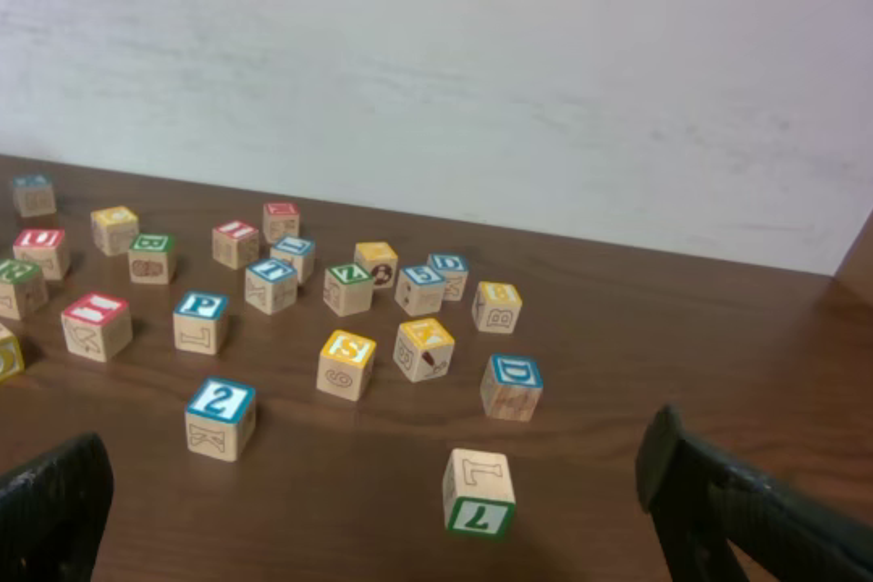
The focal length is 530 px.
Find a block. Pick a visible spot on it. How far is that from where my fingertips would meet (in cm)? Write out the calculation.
Where the fingertips would meet: at (369, 481), depth ~ 9.5 cm
Block: at (222, 404), depth ~ 28.4 cm
Ahead = object depth - fingertip depth = 28.4 - 9.5 = 18.9 cm
Right of the fingertips ~ -8.0 cm
Down from the fingertips ~ 2.8 cm
Distance = sqrt(ahead**2 + right**2 + down**2) = sqrt(18.9**2 + (-8.0)**2 + 2.8**2) = 20.7 cm
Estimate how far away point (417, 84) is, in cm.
54.7
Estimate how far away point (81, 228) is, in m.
0.49
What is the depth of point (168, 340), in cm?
37.2
